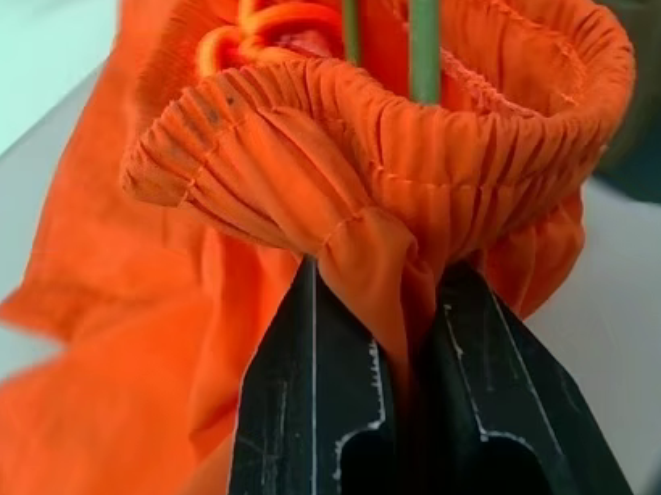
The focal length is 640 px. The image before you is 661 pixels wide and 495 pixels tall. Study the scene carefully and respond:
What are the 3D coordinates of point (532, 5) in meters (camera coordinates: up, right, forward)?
(0.033, 0.028, 0.086)

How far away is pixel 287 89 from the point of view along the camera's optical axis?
0.08 meters

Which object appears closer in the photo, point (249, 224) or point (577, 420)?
point (577, 420)

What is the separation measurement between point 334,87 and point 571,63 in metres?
0.03

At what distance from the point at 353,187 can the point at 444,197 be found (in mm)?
10

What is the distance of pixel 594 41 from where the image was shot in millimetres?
80

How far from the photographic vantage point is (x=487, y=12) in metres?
0.09

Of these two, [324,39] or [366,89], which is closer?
[366,89]

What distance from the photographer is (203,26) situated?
0.14 metres

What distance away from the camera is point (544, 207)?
7.7 centimetres

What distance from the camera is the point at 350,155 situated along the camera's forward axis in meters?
0.07

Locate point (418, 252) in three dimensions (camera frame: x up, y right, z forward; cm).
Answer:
(0.0, 1.0, 7.1)

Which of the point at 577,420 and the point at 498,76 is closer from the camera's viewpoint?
the point at 577,420

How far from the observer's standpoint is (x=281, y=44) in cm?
13.1

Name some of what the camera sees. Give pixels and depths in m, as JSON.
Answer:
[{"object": "shorts", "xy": [310, 189], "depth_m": 0.073}]

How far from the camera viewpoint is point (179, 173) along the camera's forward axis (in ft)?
0.29
